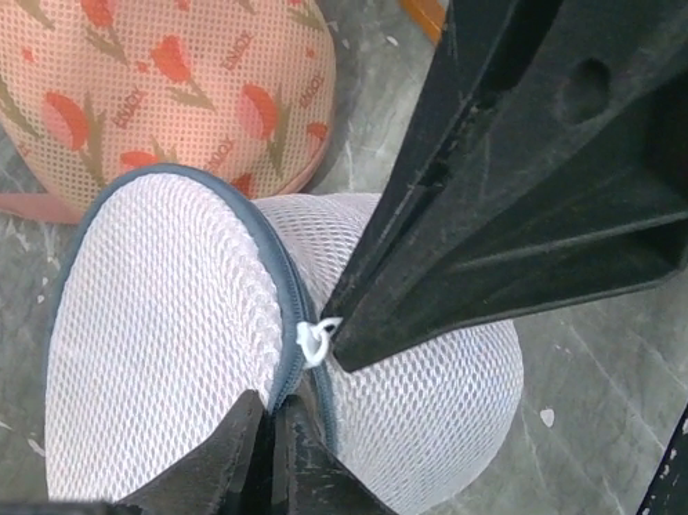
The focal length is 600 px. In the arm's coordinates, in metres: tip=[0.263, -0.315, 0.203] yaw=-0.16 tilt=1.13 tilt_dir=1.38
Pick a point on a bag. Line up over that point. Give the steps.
Bag: pixel (131, 83)
Going straight down, the gripper lands at: (262, 447)
Offset right in the picture ≈ -0.075 m
Offset up in the picture ≈ 0.181 m
Picture right, in the arm's axes = (cos(yaw), sin(yaw)) = (cos(-0.16), sin(-0.16)) = (0.987, -0.159)
Picture up, in the arm's axes = (-sin(yaw), cos(yaw)) = (0.159, 0.987)
Move = offset right × picture right + offset up × picture up = -0.075 × (0.987, -0.159) + 0.181 × (0.159, 0.987) = (-0.045, 0.191) m
New position = tip + move = (0.263, -0.315) + (-0.045, 0.191) = (0.218, -0.124) m
Distance to move = √((-0.045)² + 0.191²) = 0.196 m
Lined up before moving (within 0.02 m)? 0.196 ≥ 0.02, so no
